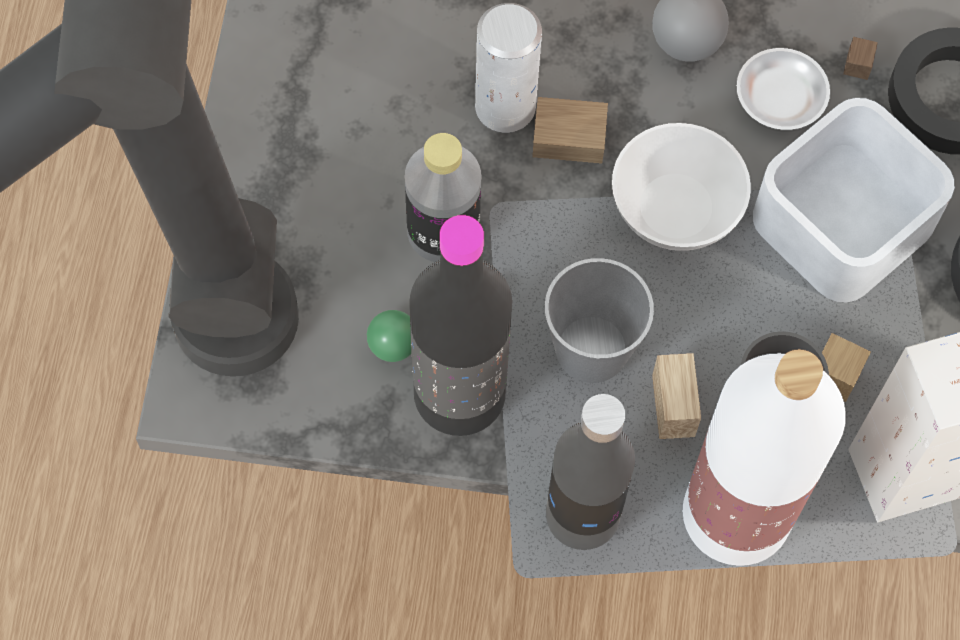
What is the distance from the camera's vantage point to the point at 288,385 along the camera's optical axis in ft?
5.329

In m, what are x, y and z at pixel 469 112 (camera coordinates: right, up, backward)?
(-0.009, 0.182, -1.727)

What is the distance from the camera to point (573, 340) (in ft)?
5.377

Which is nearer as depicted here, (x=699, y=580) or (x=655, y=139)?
(x=655, y=139)

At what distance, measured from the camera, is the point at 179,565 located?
2495 millimetres

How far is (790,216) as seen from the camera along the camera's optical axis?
1.614 metres

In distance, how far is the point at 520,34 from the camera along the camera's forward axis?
1.603 metres

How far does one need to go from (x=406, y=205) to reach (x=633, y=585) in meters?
1.004

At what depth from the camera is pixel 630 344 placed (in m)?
1.616

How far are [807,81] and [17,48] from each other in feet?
4.662

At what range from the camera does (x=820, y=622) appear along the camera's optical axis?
2478 millimetres

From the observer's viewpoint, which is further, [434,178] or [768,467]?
[434,178]

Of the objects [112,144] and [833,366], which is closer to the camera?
[833,366]

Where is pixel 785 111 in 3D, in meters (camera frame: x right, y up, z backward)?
(0.268, 0.183, -1.727)

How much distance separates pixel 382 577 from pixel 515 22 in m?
1.063

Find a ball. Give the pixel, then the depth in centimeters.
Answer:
(690,27), 169.5 centimeters

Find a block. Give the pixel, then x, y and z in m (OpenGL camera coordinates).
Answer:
(860, 58), at (0.334, 0.230, -1.729)

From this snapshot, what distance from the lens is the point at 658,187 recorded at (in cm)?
169.6

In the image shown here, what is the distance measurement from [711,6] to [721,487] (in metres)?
0.473
